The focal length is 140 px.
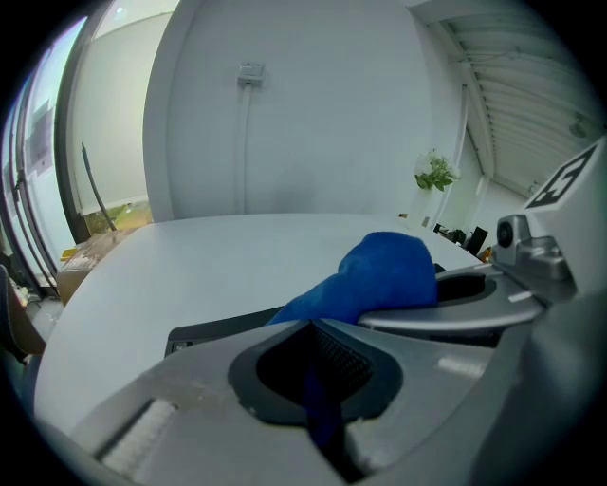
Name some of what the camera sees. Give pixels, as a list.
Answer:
- potted plant [434, 175]

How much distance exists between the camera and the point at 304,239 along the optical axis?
325 mm

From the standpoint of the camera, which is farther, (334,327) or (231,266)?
(231,266)

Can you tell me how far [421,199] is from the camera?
455mm

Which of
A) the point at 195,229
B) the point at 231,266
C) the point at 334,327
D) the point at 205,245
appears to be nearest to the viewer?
the point at 334,327

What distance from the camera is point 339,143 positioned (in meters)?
0.556

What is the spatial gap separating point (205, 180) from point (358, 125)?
2.321 feet

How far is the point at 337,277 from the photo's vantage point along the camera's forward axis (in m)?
0.113

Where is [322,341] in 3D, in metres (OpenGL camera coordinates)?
(0.010, -0.065, -0.085)

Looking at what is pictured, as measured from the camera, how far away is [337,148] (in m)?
0.564

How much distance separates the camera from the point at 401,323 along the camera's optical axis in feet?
0.270

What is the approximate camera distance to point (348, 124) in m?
0.523

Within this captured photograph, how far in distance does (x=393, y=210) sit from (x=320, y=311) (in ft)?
3.313

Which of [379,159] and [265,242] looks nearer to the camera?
[265,242]

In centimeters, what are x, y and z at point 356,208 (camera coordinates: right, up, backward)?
(26.9, 20.4, -75.9)

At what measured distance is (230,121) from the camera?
1.213 feet

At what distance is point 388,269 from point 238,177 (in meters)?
0.571

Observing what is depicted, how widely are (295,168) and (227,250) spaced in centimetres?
45.5
